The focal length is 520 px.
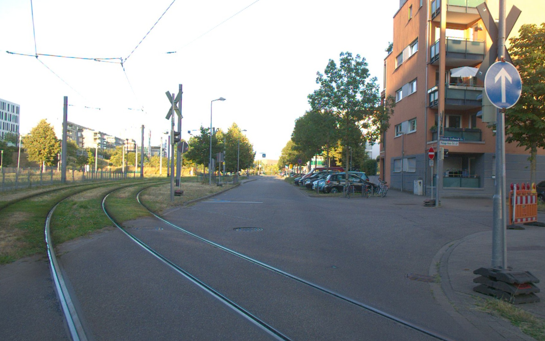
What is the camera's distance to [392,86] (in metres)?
45.7

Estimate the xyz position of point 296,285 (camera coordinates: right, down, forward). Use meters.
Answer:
(0.33, 1.49, 7.07)

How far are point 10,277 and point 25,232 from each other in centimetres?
485

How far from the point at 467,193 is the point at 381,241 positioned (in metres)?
22.9

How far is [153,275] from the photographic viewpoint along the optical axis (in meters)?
7.43

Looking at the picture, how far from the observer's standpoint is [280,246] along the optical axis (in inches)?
423

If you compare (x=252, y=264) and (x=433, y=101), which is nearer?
(x=252, y=264)

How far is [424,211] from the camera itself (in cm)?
2215

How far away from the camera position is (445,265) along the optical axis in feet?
29.3

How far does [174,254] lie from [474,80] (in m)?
30.7

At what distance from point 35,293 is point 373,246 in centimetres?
689

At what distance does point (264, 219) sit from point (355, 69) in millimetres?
21212

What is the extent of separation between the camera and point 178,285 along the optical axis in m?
6.90

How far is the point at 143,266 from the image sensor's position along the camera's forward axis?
814 cm

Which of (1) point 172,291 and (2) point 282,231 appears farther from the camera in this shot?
(2) point 282,231

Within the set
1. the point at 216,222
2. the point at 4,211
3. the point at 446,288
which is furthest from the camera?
the point at 4,211

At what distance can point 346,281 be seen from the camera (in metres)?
7.36

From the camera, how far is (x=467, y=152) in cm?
3236

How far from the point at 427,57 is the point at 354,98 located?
22.9 ft

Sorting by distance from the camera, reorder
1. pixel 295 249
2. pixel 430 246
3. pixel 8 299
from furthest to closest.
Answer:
1. pixel 430 246
2. pixel 295 249
3. pixel 8 299

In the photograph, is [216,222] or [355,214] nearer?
[216,222]

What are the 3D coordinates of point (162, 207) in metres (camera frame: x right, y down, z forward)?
(-4.07, 1.30, 19.40)

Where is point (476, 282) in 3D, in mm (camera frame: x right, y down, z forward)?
(2950, 1546, 7423)
